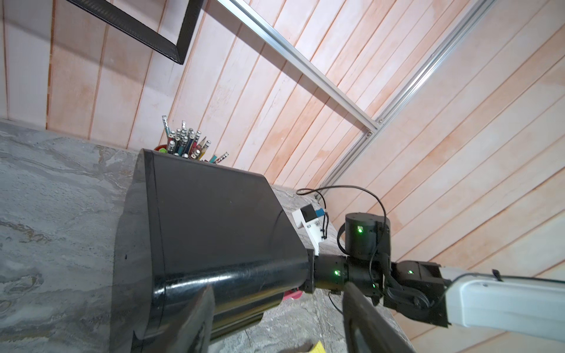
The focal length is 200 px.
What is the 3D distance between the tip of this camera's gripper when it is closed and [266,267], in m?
0.125

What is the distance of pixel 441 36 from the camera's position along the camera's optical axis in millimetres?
658

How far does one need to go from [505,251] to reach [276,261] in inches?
26.41

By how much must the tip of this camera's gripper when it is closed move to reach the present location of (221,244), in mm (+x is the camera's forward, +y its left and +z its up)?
(103, 57, -9)

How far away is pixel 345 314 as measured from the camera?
9.0 centimetres

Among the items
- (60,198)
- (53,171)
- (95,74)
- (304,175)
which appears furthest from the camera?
(304,175)

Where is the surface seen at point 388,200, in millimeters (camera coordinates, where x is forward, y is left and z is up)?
(737, -414, -70)

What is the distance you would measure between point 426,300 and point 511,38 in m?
0.777

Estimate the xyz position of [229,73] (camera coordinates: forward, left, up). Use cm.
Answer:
(49.0, 11.8, 24.9)

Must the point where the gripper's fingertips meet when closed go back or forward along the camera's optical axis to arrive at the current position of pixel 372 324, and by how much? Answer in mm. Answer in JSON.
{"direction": "back", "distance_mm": 27}

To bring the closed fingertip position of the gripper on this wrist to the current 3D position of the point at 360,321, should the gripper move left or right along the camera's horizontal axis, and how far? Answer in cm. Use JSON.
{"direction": "right", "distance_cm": 3.1}

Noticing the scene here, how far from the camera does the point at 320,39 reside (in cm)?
52.7

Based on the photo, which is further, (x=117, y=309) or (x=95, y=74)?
(x=95, y=74)

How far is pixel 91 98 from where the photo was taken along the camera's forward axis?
1.319 ft

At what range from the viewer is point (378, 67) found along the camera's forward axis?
649 mm

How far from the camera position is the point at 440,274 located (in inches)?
10.79

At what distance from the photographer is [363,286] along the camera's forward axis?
0.967 feet

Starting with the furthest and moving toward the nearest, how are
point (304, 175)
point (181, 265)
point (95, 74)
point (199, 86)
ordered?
point (304, 175)
point (199, 86)
point (95, 74)
point (181, 265)

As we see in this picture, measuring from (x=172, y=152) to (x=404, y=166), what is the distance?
29.35 inches

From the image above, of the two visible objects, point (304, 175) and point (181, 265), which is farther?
point (304, 175)

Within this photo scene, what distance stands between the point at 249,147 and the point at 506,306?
0.598 m

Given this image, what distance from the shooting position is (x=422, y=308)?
25.8 cm

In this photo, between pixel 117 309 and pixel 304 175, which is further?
pixel 304 175

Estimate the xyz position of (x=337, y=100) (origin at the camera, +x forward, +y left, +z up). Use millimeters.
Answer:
(611, -185, 233)

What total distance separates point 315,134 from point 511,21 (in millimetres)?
623

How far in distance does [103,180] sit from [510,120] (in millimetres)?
1004

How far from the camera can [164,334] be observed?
6.6 cm
